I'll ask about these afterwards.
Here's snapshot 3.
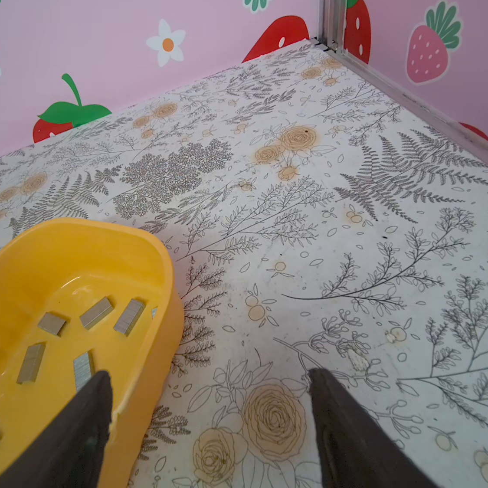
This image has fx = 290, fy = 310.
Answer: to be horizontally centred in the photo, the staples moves right.
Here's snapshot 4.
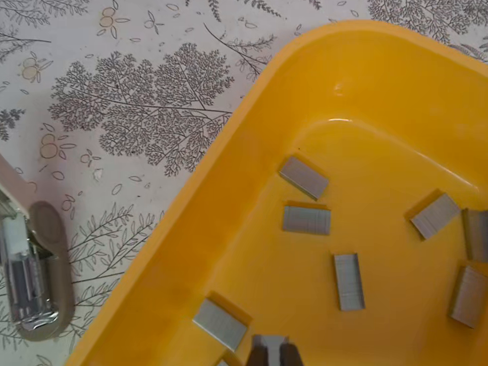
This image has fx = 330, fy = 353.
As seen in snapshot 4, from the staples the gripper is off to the left.
